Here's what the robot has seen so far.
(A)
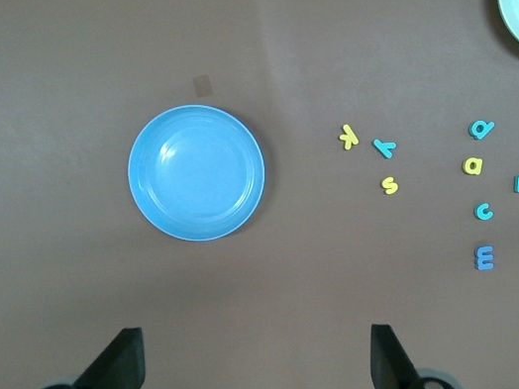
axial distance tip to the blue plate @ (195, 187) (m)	0.415
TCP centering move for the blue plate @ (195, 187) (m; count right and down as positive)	-0.122, -0.027
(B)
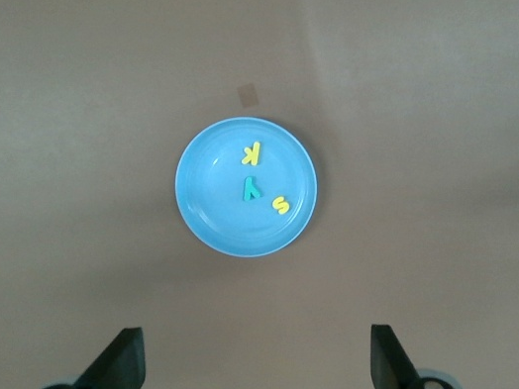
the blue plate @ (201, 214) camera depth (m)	0.558
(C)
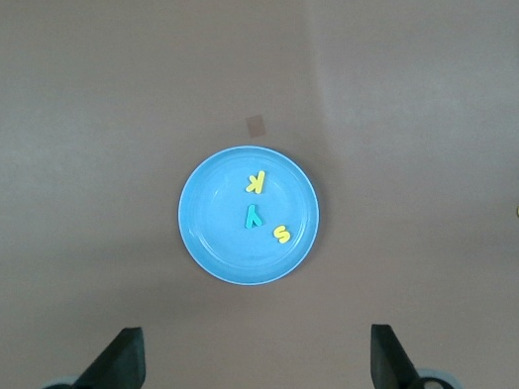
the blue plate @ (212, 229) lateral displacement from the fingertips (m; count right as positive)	-0.094
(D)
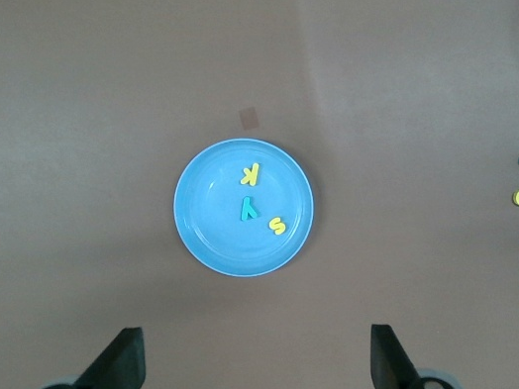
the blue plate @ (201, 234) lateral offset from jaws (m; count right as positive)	-0.110
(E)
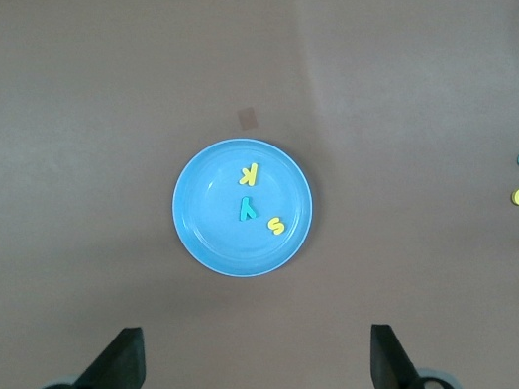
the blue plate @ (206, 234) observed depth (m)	0.565
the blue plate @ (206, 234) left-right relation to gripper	left
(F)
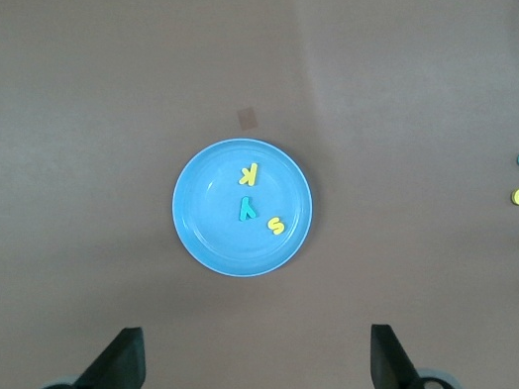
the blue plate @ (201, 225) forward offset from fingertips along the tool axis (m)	0.398
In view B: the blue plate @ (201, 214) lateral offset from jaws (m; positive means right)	-0.109
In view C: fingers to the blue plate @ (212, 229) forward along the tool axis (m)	0.395
